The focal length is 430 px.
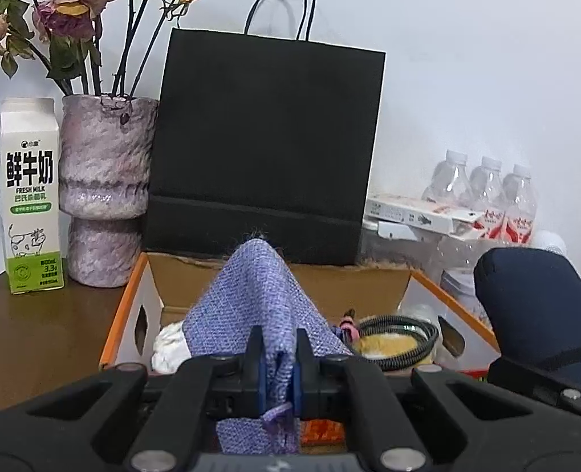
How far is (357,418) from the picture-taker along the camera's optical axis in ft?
0.24

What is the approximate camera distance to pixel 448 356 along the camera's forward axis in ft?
1.34

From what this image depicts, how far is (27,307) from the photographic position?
416mm

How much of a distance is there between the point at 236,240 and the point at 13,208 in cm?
27.0

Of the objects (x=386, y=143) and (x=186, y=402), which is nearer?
(x=186, y=402)

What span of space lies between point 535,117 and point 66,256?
744 mm

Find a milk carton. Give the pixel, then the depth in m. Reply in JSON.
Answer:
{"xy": [29, 195], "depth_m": 0.422}

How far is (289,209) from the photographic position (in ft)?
1.61

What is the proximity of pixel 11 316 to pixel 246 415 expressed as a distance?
422mm

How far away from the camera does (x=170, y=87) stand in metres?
0.45

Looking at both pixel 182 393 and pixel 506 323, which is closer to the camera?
pixel 182 393

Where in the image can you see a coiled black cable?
(396, 326)

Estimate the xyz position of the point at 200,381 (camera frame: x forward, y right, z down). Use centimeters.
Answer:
(8.6, -1.9, 3.1)

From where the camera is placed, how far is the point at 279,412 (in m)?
0.11

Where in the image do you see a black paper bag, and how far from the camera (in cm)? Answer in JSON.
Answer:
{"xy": [265, 149], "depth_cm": 47.3}

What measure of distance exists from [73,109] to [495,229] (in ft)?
1.94

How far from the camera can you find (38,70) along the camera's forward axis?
52.3 cm

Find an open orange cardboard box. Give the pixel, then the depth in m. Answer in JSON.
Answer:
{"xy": [128, 309], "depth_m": 0.323}

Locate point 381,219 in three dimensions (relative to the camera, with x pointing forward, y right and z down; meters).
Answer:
(0.516, 0.112, -0.021)

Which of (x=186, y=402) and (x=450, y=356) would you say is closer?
(x=186, y=402)

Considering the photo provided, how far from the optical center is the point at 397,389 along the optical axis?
0.297ft

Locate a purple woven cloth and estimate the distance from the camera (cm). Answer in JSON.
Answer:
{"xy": [259, 297], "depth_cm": 14.8}
